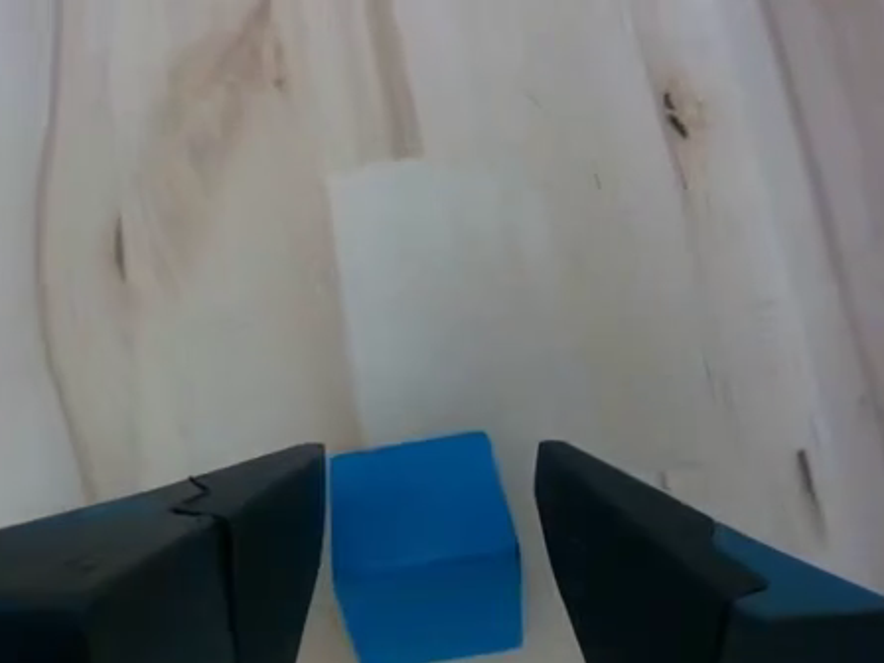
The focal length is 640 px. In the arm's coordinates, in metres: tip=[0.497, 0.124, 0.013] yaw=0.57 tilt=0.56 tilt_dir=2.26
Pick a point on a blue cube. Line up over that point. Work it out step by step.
Blue cube: at (425, 543)
Where the gripper would land: (430, 472)
Gap right in the image ~ -0.001 m
Gap up in the image ~ -0.011 m
Image right, in the arm's axes = (cos(yaw), sin(yaw)) = (cos(0.57), sin(0.57)) = (0.842, 0.540)
Image up, in the arm's axes = (-sin(yaw), cos(yaw)) = (-0.540, 0.842)
Move = gap right * image right + gap up * image up = -0.001 * (0.842, 0.540) + (-0.011) * (-0.540, 0.842) = (0.005, -0.010) m
Goal = tip + move = (0.497, 0.124) + (0.005, -0.010) = (0.502, 0.114) m
Distance to move = sqrt(0.005**2 + (-0.010)**2) = 0.011 m
Lined up to begin with (within 0.02 m)? 0.011 < 0.02, so yes
